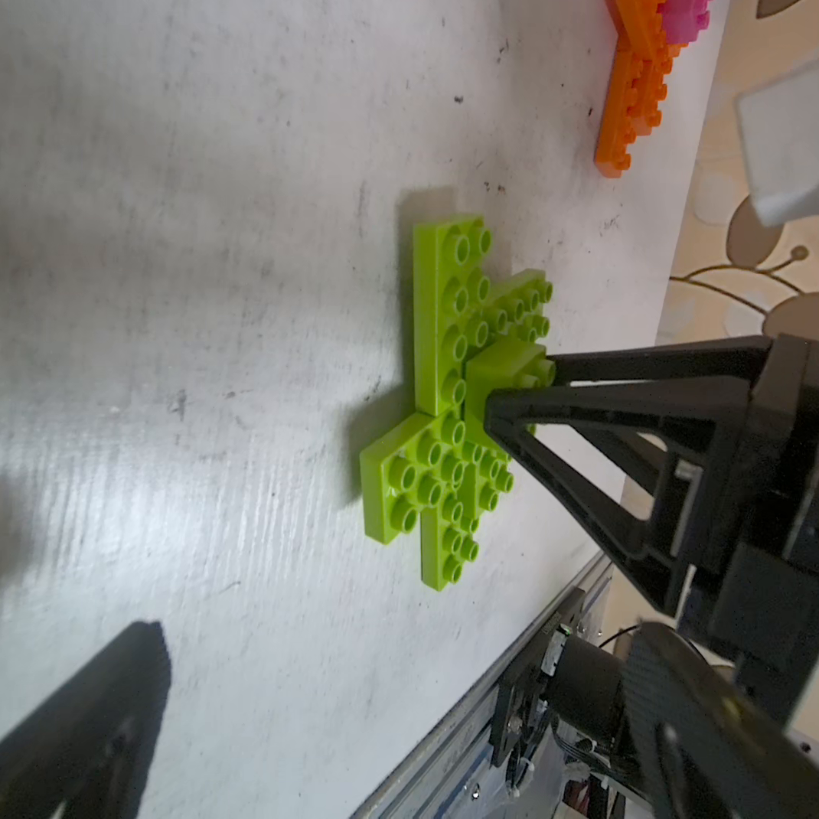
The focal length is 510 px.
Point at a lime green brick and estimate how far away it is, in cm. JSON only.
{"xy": [419, 460], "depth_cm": 17.7}
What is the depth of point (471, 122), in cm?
19.8
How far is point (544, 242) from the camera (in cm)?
28.1
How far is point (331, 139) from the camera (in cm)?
14.3
